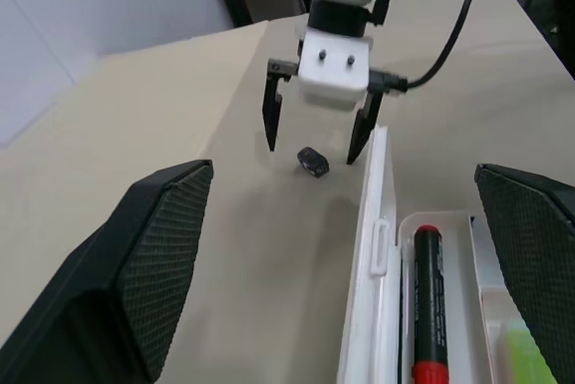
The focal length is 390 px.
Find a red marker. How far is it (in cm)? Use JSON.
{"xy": [431, 373], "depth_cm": 19.3}
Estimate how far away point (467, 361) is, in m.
0.22
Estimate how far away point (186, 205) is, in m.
0.08
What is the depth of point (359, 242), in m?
0.15
